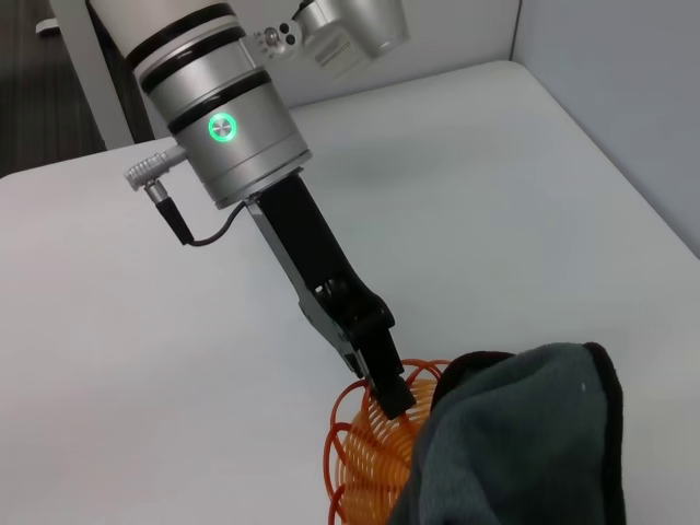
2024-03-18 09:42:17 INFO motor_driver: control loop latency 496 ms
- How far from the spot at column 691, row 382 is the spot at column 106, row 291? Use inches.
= 15.3
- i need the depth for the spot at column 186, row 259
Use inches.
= 19.6
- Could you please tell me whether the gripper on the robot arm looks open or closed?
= The gripper looks closed.
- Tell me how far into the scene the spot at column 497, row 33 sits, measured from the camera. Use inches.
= 25.4
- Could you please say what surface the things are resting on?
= A smooth white tabletop
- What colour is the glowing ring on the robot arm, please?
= Bright green
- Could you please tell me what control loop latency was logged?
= 496 ms
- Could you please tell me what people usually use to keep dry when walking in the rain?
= An umbrella or a raincoat
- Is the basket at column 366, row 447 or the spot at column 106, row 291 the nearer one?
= basket at column 366, row 447
